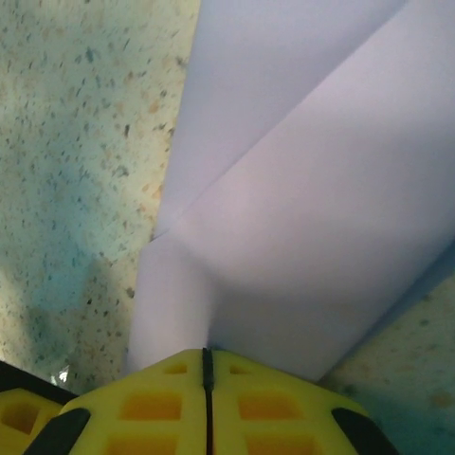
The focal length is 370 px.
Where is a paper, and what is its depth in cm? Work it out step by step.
Position in the image: (299, 246)
Opposite edges: (266, 135), (409, 285)
Span in the image = √((409 - 266)² + (285 - 135)²) = 207 px
Real span ≈ 3.9 cm
Depth = focal length × real span / span in the image = 370 × 3.9 / 207 = 7.0 cm
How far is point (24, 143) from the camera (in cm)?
14.5
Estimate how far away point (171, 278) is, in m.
0.097
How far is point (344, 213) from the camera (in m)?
0.067
